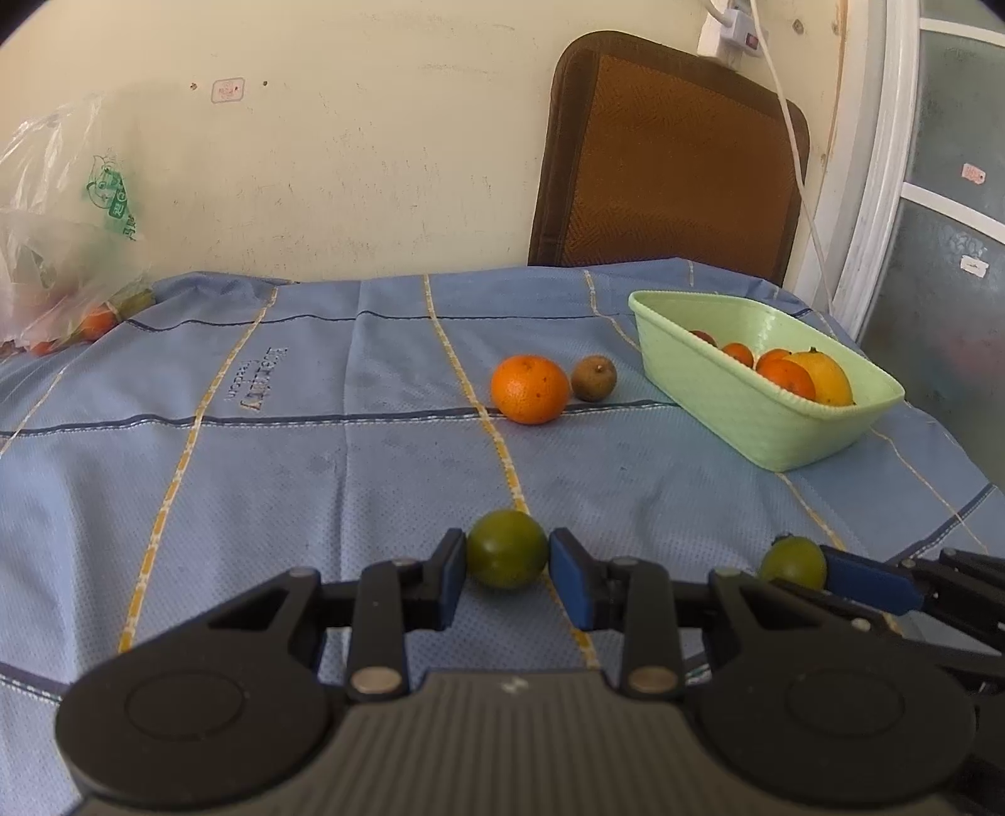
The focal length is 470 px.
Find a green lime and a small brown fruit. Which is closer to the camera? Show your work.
Green lime: at (507, 545), depth: about 13.5 cm
Small brown fruit: at (595, 375), depth: about 26.4 cm
Comparison: 13.5 < 26.4
Answer: green lime
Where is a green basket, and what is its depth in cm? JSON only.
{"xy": [772, 426], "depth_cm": 21.6}
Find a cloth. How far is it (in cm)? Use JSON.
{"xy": [252, 429], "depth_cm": 21.1}
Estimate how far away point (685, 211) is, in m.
0.470
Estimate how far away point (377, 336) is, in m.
0.325
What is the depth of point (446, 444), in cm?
22.4
